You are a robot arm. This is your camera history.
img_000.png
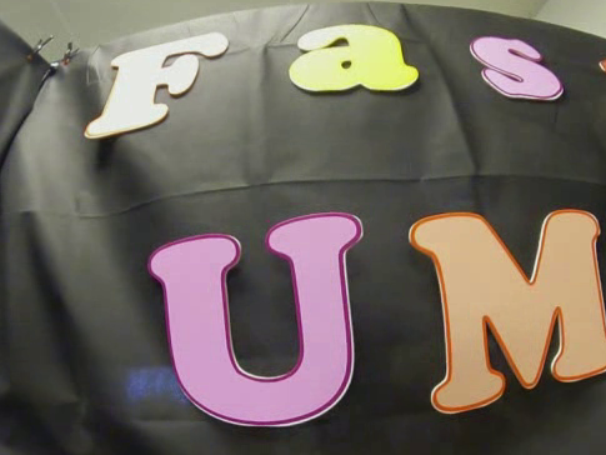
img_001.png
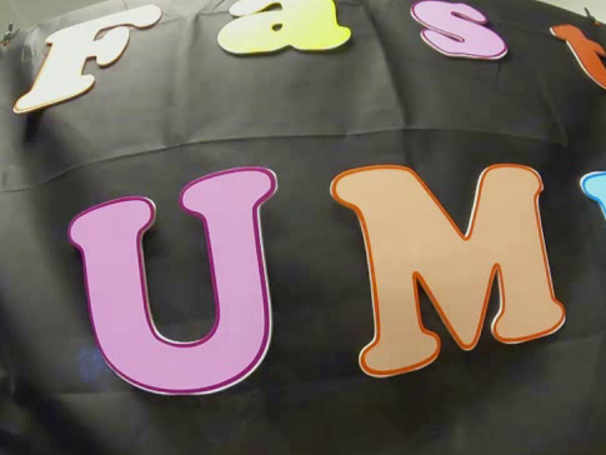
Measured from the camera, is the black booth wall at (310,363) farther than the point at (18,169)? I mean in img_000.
No.

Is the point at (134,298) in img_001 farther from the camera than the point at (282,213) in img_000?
No.

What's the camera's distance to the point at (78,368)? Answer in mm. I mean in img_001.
481mm.

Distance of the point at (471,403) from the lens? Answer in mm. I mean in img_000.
459mm.

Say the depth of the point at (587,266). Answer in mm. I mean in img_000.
512mm.

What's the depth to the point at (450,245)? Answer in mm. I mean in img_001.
510mm.

